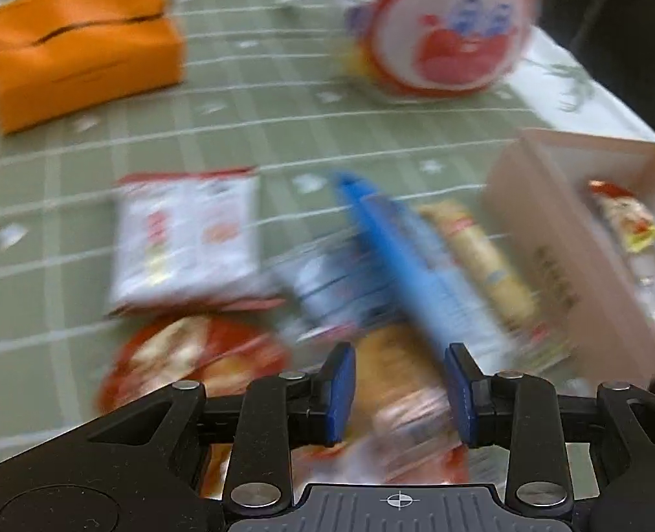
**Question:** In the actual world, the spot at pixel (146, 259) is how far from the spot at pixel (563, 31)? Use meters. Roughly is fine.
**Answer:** 2.39 meters.

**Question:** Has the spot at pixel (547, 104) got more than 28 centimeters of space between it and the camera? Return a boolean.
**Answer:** True

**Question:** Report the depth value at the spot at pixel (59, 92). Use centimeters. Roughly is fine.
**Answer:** 29 centimeters.

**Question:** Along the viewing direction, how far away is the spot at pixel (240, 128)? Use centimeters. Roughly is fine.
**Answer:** 34 centimeters.

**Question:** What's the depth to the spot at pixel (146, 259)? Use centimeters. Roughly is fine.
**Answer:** 24 centimeters.

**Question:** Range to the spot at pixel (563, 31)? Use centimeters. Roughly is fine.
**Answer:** 195 centimeters.

